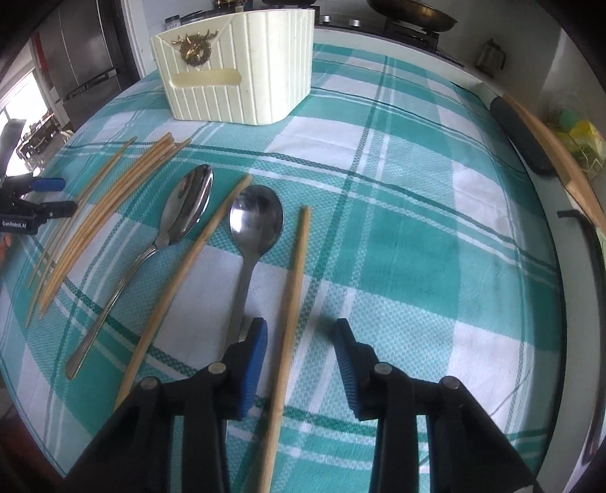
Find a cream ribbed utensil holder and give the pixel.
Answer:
[241, 72]

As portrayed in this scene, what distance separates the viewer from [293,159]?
0.186 metres

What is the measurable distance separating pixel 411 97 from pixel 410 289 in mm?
327

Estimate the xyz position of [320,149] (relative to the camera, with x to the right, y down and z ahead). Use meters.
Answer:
(0.019, -0.101, 0.192)

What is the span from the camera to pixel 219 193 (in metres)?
0.168

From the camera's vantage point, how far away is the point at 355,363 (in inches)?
3.29

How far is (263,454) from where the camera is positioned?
0.092 meters

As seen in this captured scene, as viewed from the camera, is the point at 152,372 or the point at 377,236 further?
the point at 377,236

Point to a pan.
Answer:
(413, 15)

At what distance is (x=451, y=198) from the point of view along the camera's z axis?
17.3 cm

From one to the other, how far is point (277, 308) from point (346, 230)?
0.070 meters

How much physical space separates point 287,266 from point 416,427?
0.112 metres

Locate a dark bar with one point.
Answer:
[522, 132]

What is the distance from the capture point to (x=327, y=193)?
0.169m

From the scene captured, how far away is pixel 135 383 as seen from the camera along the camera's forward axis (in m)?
0.105

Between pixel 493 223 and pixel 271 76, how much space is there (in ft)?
0.821

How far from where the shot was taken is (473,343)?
11.9cm

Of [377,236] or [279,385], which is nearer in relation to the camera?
[279,385]

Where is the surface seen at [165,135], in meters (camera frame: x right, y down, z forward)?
(-0.150, -0.142, 0.201)

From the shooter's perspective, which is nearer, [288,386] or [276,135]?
[288,386]
